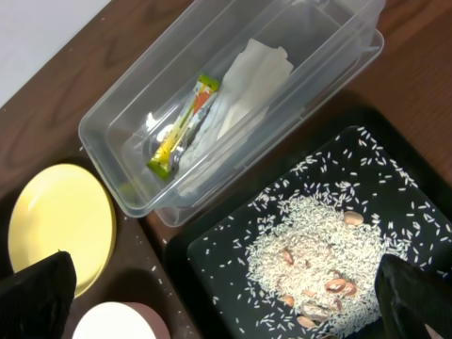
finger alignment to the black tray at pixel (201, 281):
24 millimeters left, 196 millimeters down
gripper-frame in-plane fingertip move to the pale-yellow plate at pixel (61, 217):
232 millimeters left, 175 millimeters down
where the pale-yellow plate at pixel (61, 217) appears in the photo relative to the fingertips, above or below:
above
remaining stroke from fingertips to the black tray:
197 millimeters
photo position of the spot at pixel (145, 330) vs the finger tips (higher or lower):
lower
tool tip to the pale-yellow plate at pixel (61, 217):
414 millimeters
